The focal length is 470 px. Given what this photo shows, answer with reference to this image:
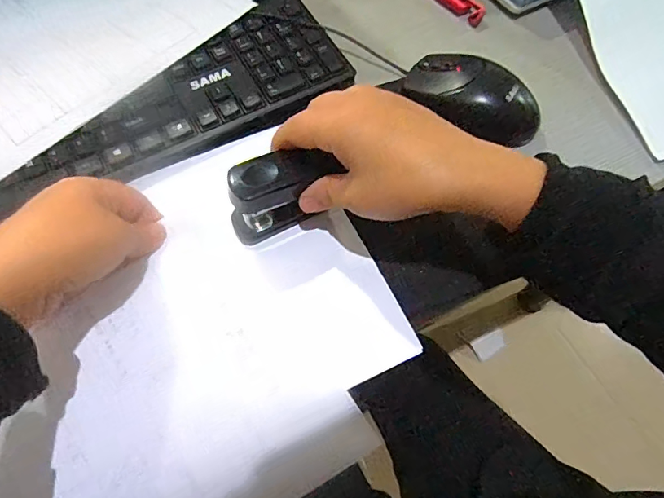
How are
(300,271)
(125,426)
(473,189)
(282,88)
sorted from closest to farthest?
(473,189)
(125,426)
(300,271)
(282,88)

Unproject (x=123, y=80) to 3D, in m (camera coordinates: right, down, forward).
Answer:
(-0.168, -0.136, 0.368)

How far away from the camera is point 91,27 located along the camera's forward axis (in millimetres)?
406

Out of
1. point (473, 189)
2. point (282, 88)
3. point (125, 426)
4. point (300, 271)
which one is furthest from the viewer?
point (282, 88)

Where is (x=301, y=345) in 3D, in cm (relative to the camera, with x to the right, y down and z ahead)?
(-2.0, 6.2, 30.1)

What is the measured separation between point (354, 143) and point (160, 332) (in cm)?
16.7

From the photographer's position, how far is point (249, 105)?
1.223 ft

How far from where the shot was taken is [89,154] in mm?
346

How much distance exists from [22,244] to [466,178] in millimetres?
223

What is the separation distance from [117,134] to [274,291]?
17.6 centimetres

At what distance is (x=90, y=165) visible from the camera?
34.2 centimetres

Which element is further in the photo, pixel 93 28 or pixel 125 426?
pixel 93 28

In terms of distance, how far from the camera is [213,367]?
28.9cm

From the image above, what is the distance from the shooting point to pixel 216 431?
0.937 ft

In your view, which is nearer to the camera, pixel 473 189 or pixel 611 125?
pixel 473 189

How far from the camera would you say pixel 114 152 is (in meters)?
0.345

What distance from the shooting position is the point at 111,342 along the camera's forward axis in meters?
0.286

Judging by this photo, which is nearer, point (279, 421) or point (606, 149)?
point (279, 421)

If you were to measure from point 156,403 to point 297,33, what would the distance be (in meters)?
0.318

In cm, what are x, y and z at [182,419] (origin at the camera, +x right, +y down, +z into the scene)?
(-9.1, 10.3, 28.4)

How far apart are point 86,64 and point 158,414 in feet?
0.941

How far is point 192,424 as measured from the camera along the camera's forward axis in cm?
28.4
